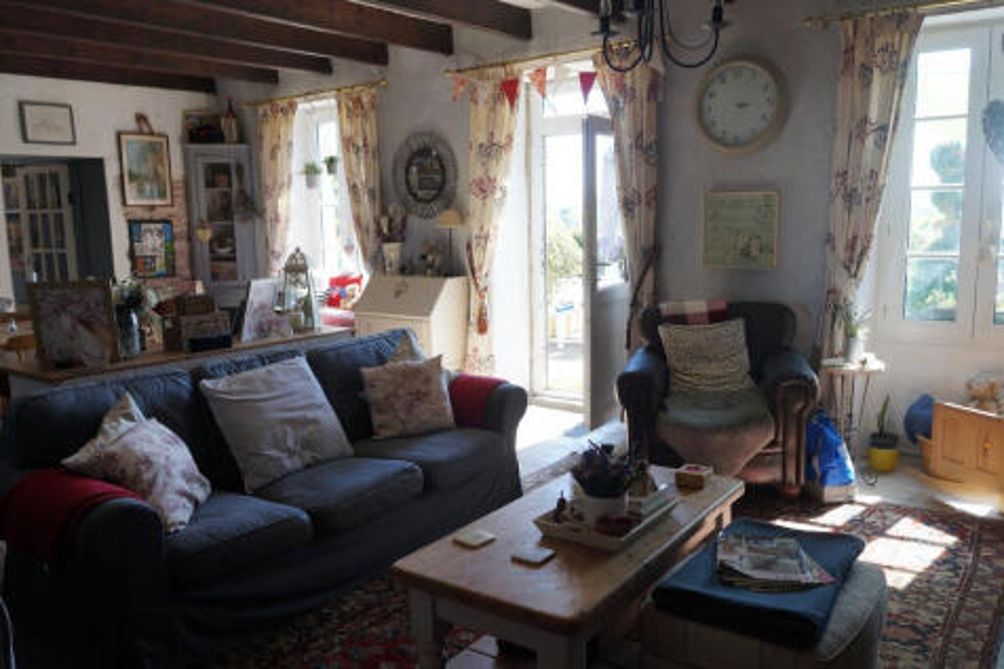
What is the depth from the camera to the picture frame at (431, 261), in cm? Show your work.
Edge pixels: (431, 241), (431, 276)
Physical span across the view ~ 27.0 cm
Span in pixels = 276 - 241 = 35 px
Focal length ~ 750 px
Distance from the camera = focal length * physical span / span in pixels = 750 * 27.0 / 35 = 578.6 cm
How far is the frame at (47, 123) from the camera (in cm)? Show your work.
Edge pixels: (19, 122), (74, 122)
Physical span across the view ~ 41.3 cm
Span in pixels = 74 - 19 = 55 px
Distance from the camera = focal length * physical span / span in pixels = 750 * 41.3 / 55 = 563.2 cm
